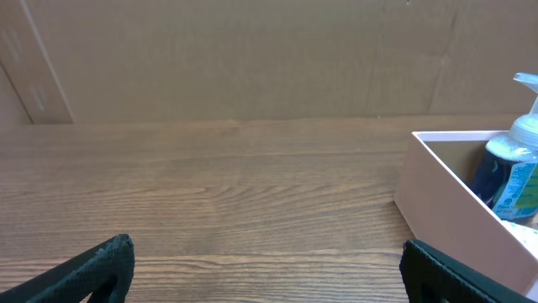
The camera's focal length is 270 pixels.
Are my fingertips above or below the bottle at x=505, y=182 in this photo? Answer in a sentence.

The fingertips appear below the bottle at x=505, y=182 in the photo.

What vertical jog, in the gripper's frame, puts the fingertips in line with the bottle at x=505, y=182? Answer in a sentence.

The up/down move of the end effector in its own frame that lines it up with the bottle at x=505, y=182 is 8.5 centimeters down.

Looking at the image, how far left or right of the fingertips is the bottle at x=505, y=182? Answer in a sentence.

Laterally, the bottle at x=505, y=182 lies away from the gripper tips by 25.6 centimeters right.

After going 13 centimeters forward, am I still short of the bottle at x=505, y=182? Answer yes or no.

Yes

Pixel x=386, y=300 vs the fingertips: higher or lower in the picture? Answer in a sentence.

In the picture, pixel x=386, y=300 appears lower than the fingertips.

